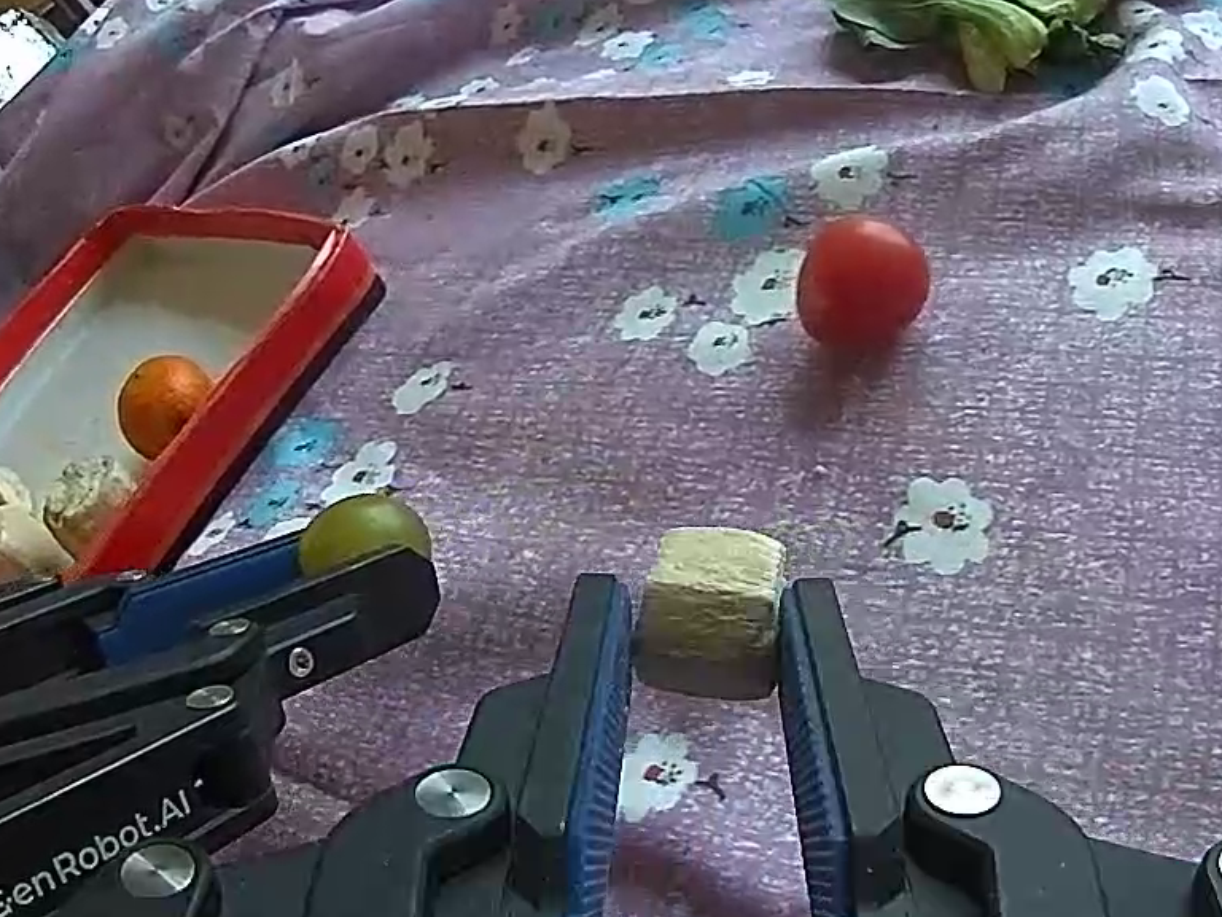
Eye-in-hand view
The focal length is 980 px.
Q: In photo terms, if a rope tied to the purple flowered cloth seen at <1160, 481> is pulled rightwards, does the purple flowered cloth seen at <1160, 481> move toward the centre or away from the centre?
A: away from the centre
Q: Which side should I shove the red-rimmed white tray seen at <250, 295> from, right or left, so it slides out of the frame across the closer side edge?
A: right
